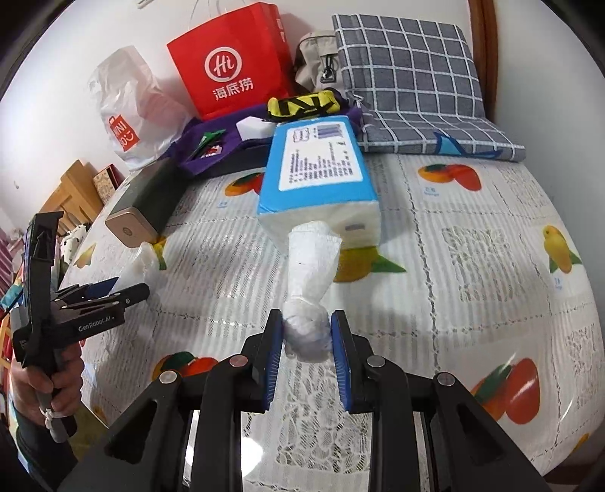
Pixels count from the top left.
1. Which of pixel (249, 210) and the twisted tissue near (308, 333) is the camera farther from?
pixel (249, 210)
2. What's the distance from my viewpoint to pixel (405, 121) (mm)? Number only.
295
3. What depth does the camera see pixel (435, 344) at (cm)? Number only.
13.6
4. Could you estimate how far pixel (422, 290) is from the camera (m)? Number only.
0.161
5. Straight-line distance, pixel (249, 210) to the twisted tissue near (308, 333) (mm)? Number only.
187
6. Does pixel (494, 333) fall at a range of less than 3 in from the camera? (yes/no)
no
